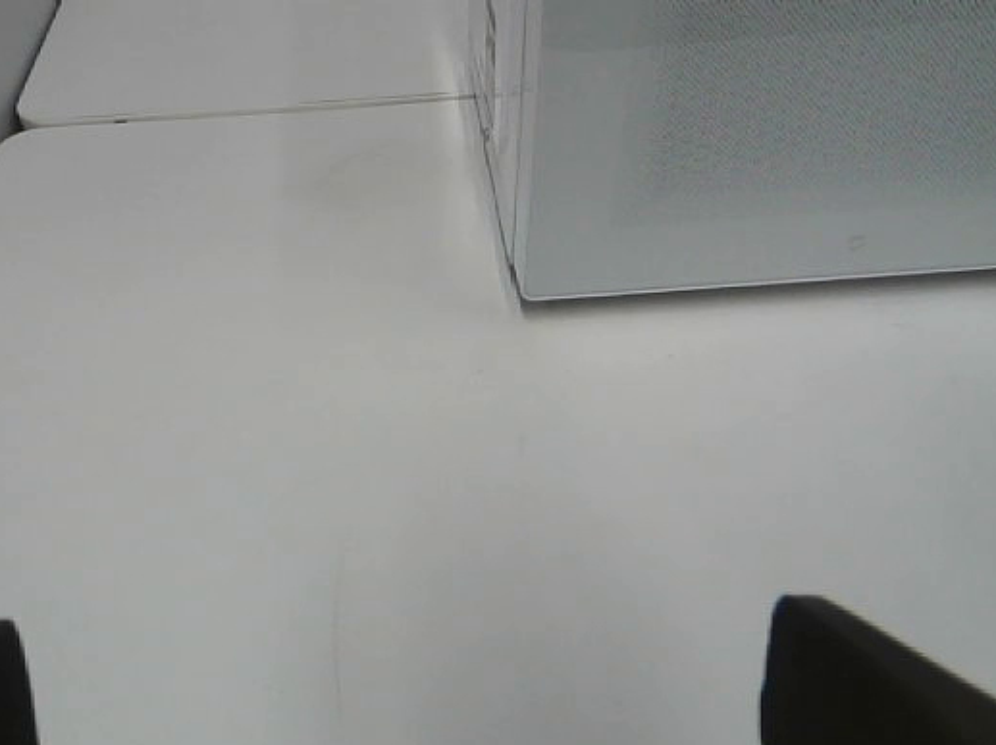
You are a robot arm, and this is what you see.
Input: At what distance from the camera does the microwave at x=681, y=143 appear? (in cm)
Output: 48cm
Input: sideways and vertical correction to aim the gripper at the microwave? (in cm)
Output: right by 15cm / up by 3cm
